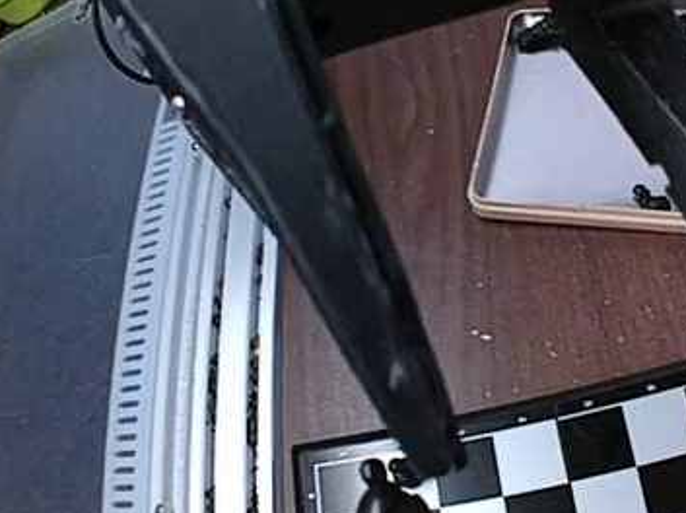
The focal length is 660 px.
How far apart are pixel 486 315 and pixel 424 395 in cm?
30.5

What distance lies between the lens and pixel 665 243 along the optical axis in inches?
13.09

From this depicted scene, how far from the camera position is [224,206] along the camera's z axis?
47.3 cm

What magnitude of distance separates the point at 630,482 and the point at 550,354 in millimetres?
84

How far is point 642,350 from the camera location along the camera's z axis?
312 mm

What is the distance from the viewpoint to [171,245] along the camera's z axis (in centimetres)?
47.1

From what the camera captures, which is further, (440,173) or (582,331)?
(440,173)

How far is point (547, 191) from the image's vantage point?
0.376 metres

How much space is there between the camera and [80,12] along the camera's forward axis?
0.716 metres

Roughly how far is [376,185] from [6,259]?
13.82 inches

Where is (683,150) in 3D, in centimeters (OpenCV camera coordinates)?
(4.7, -1.5, 8.2)

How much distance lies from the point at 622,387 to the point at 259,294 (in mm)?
236

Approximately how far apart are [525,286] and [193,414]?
0.216m

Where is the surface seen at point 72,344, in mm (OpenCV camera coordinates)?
(-203, 65, 466)

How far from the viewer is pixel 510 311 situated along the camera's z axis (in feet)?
1.155

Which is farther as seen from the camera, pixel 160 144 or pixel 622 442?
pixel 160 144

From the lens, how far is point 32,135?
0.629 meters

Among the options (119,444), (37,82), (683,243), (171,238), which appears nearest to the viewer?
(683,243)

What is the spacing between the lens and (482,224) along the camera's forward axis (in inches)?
15.12

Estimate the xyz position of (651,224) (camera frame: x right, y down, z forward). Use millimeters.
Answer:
(169, -17, 334)

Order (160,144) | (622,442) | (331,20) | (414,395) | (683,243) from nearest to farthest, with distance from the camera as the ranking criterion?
(414,395) < (331,20) < (622,442) < (683,243) < (160,144)

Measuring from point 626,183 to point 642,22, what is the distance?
0.286 meters

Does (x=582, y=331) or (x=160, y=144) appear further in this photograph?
(x=160, y=144)
